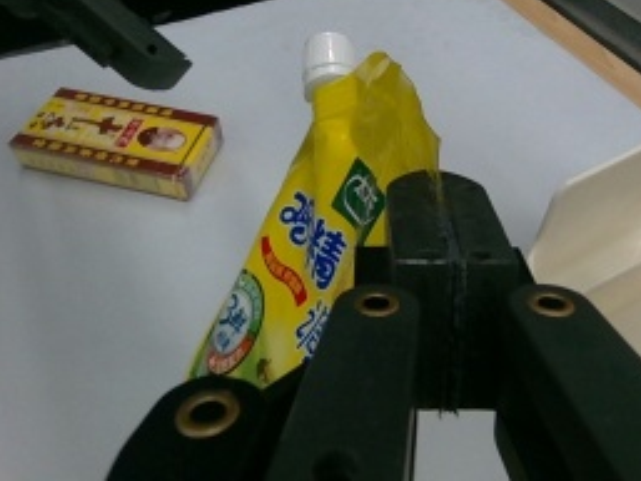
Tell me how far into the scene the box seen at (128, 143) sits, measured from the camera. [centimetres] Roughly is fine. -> 35 cm
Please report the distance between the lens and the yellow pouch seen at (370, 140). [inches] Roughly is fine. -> 7 in
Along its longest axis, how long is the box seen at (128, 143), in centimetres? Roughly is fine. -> 12 cm
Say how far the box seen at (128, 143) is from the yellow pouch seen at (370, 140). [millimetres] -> 238 mm
